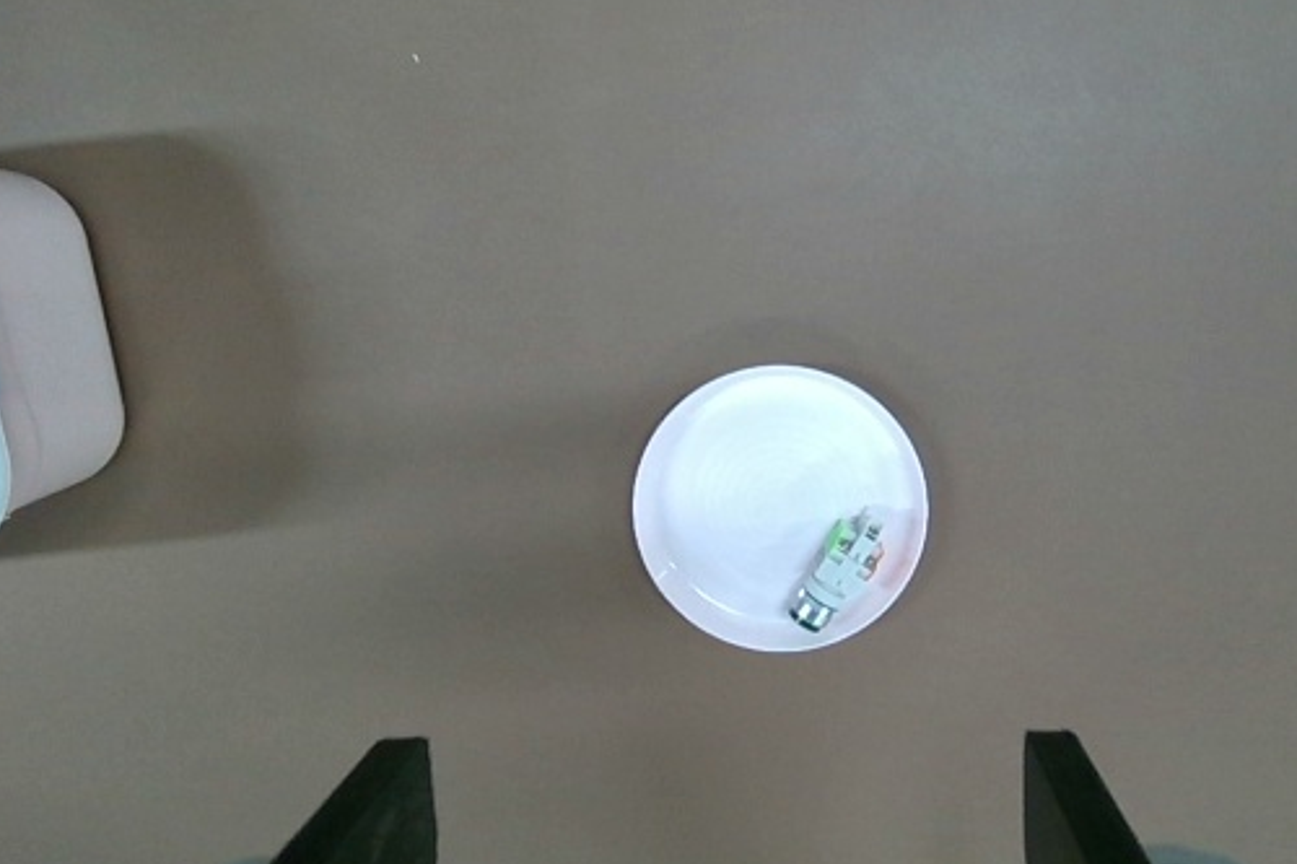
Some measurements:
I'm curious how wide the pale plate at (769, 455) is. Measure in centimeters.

Around 18.3 cm, I'd say.

